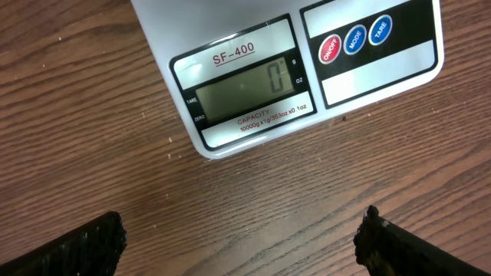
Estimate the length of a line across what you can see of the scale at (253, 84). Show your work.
True size ≈ 15.2 cm
Opposite edges: (164, 79), (431, 79)
Apparent size = 431 - 164 = 267 px
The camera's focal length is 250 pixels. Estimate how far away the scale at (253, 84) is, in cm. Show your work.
Depth = focal length × true size / apparent size = 250 × 15.2 / 267 = 14.2 cm
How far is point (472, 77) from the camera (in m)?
0.158
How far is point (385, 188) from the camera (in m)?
0.171
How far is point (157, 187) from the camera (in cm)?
16.6
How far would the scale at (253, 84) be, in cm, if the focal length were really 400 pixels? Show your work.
Depth = focal length × true size / apparent size = 400 × 15.2 / 267 = 22.8 cm
